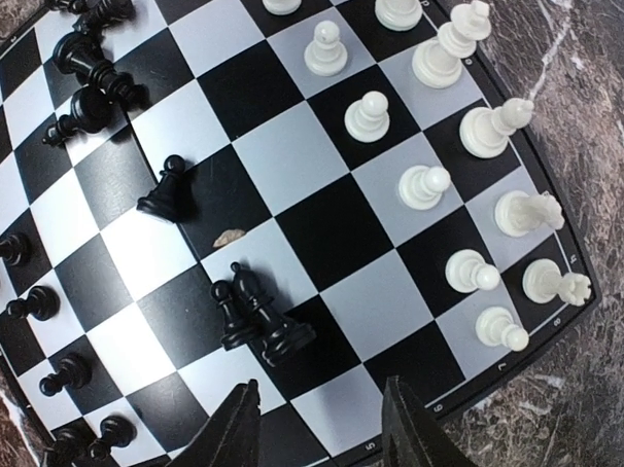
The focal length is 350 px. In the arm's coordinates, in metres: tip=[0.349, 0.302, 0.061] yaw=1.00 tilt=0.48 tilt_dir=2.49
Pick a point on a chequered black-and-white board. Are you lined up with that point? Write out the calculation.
Chequered black-and-white board: at (351, 260)
Spot straight below the gripper: (318, 364)
Error right in the picture ≈ 0.012 m
Error up in the picture ≈ 0.039 m
Picture right, in the arm's axes = (cos(yaw), sin(yaw)) = (cos(1.00), sin(1.00)) = (0.540, 0.841)
Picture up, in the arm's axes = (-sin(yaw), cos(yaw)) = (-0.841, 0.540)
Move = error right × picture right + error up × picture up = 0.012 × (0.540, 0.841) + 0.039 × (-0.841, 0.540) = (-0.026, 0.031) m
Goal = tip + move = (0.349, 0.302) + (-0.026, 0.031) = (0.323, 0.333) m
Distance to move = √((-0.026)² + 0.031²) = 0.040 m
Lined up (within 0.02 m)? 0.040 ≥ 0.02, so no
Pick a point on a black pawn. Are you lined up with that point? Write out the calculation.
Black pawn: at (159, 204)
Spot straight below the gripper: (318, 364)
Error right in the picture ≈ -0.053 m
Error up in the picture ≈ 0.059 m
Picture right, in the arm's axes = (cos(yaw), sin(yaw)) = (cos(1.00), sin(1.00)) = (0.540, 0.841)
Picture up, in the arm's axes = (-sin(yaw), cos(yaw)) = (-0.841, 0.540)
Move = error right × picture right + error up × picture up = -0.053 × (0.540, 0.841) + 0.059 × (-0.841, 0.540) = (-0.078, -0.013) m
Goal = tip + move = (0.349, 0.302) + (-0.078, -0.013) = (0.271, 0.289) m
Distance to move = √((-0.078)² + (-0.013)²) = 0.079 m
Lined up (within 0.02 m)? 0.079 ≥ 0.02, so no
